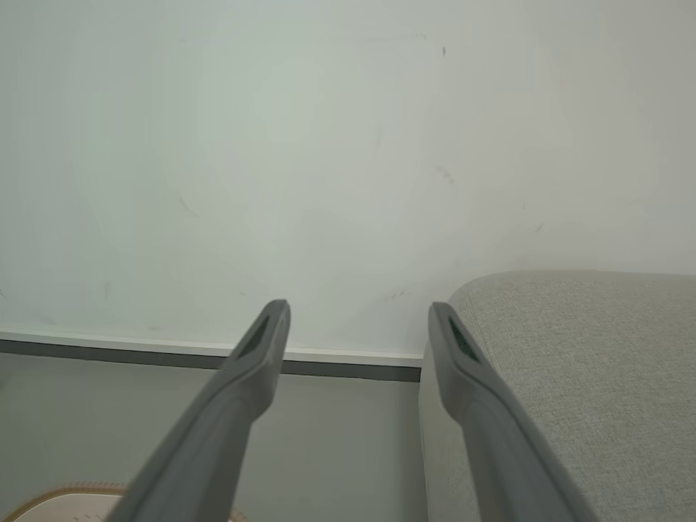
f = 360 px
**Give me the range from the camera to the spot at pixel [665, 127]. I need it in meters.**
Depth: 0.475 meters.

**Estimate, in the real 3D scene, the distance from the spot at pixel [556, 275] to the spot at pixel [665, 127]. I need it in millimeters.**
About 284 millimeters apart.

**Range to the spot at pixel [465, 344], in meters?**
It's about 0.087 meters away.

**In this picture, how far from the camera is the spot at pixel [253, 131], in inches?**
It's roughly 21.4 inches from the lens.

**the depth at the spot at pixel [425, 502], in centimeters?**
That's 50.2 centimeters.

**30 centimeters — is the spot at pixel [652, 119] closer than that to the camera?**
no

